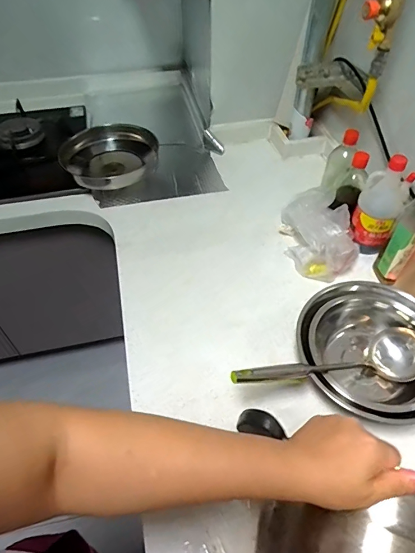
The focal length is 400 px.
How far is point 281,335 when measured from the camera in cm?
71.5

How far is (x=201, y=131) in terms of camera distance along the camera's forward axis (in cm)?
108.2

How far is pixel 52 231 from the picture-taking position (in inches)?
40.28

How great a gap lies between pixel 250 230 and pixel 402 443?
0.48 meters

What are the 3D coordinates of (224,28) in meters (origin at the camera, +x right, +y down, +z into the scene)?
(0.037, -0.555, 0.889)

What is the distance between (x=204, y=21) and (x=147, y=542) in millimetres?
1263

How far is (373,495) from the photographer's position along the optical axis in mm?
325

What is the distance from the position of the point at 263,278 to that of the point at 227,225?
0.16 meters

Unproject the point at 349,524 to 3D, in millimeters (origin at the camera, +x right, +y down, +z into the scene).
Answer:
(123, 215, 344)

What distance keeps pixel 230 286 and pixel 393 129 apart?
0.47m

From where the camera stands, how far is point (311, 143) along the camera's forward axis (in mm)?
1039

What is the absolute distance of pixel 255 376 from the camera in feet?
1.72

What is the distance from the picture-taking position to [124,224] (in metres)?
0.89

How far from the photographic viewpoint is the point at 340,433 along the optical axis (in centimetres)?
34.6

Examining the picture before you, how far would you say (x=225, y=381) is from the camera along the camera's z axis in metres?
0.65

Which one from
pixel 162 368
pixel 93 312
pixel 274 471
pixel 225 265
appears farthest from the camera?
pixel 93 312

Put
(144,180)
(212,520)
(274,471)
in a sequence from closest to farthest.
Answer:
(274,471), (212,520), (144,180)

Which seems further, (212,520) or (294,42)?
(294,42)

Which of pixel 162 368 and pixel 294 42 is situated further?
pixel 294 42

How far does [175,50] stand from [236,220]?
1.08m

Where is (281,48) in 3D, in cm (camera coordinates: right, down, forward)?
(18.4, -56.5, 98.4)

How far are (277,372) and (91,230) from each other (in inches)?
25.67

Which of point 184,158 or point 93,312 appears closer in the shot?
point 184,158
